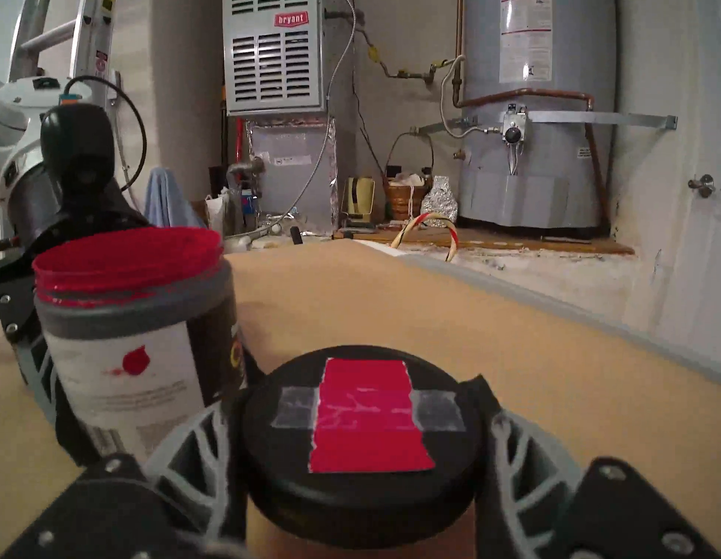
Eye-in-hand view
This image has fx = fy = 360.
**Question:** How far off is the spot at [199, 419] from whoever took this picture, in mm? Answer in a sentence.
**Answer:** From the viewpoint of this photo, the spot at [199, 419] is 90 millimeters away.

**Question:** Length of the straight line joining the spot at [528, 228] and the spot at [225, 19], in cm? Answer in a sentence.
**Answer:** From the spot at [528, 228] to the spot at [225, 19] it is 133.9 centimeters.

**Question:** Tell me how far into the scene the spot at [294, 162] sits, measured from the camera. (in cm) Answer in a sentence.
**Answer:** Along the camera's viewing axis, the spot at [294, 162] is 144.2 centimeters out.

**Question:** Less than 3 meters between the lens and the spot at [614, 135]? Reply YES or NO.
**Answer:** YES

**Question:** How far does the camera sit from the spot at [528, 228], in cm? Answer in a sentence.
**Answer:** The distance between the lens and the spot at [528, 228] is 136.5 centimeters.

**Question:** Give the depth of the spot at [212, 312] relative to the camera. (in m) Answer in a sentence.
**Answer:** The z-distance from the camera to the spot at [212, 312] is 0.116 meters.

